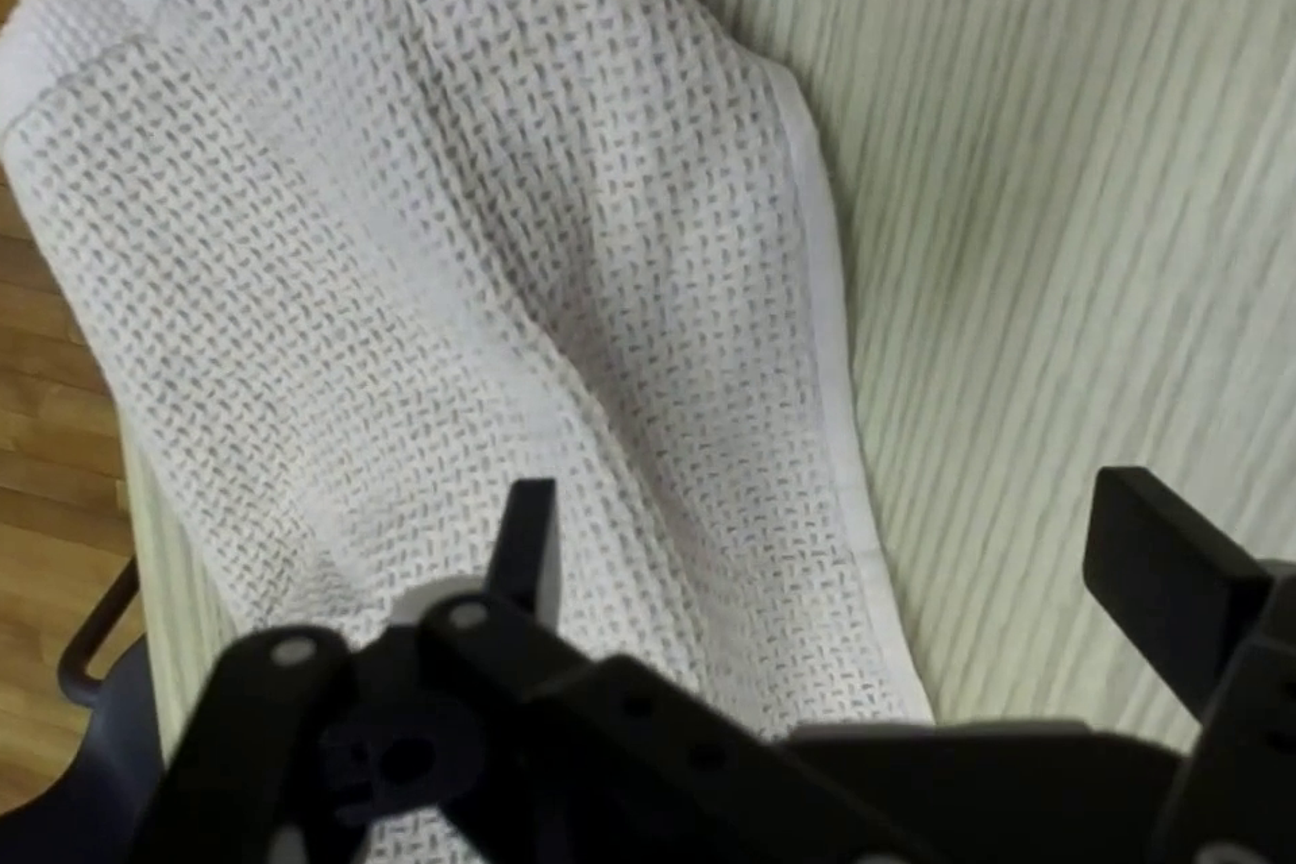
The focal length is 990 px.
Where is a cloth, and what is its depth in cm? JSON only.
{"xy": [417, 177], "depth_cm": 18.5}
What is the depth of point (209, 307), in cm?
22.7
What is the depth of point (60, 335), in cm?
117.2
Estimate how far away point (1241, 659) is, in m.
0.095
